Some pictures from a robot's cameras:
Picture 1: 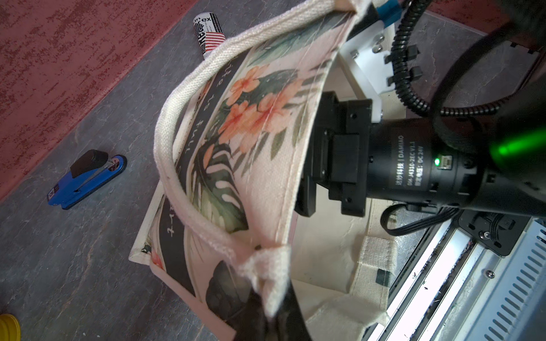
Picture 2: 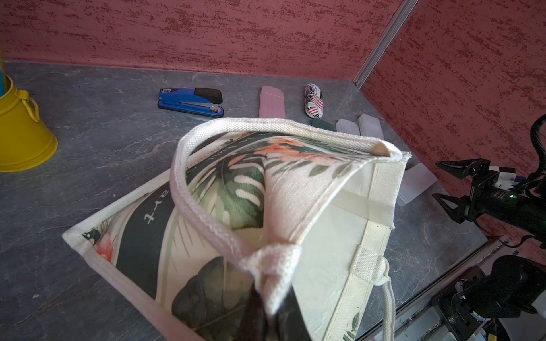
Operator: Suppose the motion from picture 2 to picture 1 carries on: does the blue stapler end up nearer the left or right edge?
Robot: Left.
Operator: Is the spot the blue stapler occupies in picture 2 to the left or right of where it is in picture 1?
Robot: Right.
